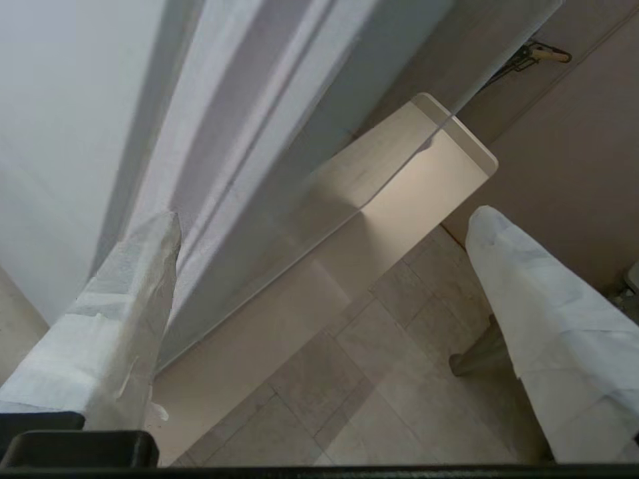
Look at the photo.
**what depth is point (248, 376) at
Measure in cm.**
From where the picture was taken, point (248, 376) is about 37.6 cm away.

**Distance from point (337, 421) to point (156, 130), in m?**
Point (156, 130) and point (337, 421) are 1.402 m apart.

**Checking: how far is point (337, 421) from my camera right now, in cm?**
The estimated depth of point (337, 421) from the camera is 139.0 cm.

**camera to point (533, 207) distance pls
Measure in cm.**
In this image, the depth of point (533, 207) is roughly 189.1 cm.

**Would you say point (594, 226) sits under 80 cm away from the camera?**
No

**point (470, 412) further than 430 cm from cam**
No

